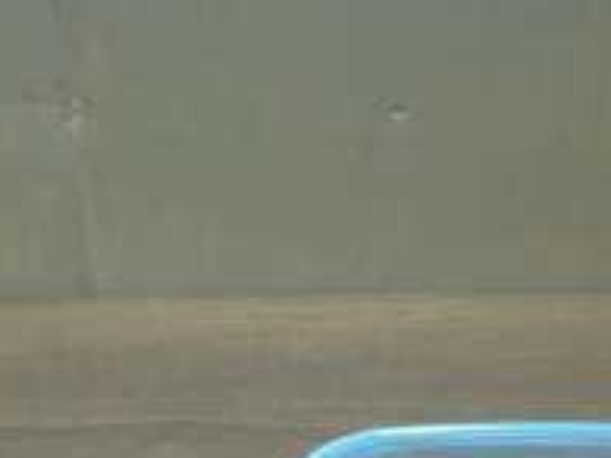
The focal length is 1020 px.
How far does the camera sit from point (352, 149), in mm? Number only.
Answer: 612
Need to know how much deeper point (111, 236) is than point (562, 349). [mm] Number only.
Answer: 84
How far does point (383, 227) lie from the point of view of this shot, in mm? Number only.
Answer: 625
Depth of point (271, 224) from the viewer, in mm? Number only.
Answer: 630
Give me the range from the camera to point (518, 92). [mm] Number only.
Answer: 594
